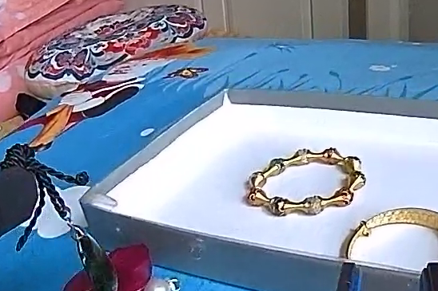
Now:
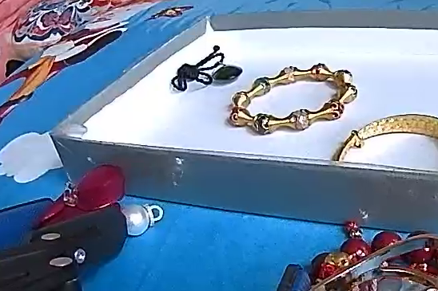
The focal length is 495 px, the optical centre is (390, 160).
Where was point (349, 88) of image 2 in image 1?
[359, 176]
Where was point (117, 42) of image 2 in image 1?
[133, 99]
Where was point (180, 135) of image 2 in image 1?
[201, 214]
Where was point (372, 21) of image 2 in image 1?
[381, 108]
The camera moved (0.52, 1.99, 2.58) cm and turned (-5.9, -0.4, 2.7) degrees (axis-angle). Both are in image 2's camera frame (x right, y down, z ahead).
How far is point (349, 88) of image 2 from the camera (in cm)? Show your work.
Match in image 1: (359, 176)
Lens distortion: small
Corrected for the turn = (359, 176) rotated by (5.9, 0.4, -2.7) degrees = (362, 126)
Shift in y = 126 - 88 = 38 px
Pixels from centre = 126 - 160 = -34 px
Depth = (focal length × move down - pixels from centre × move ahead) / shift = (495 × 1.99 - (-34) × 2.58) / 38 = (985.05 - (-87.72)) / 38 = 1072.77 / 38 = 28.2 cm
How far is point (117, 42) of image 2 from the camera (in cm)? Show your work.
Match in image 1: (133, 99)
Lens distortion: too large to triangulate
Estimated depth ≈ 42.2 cm
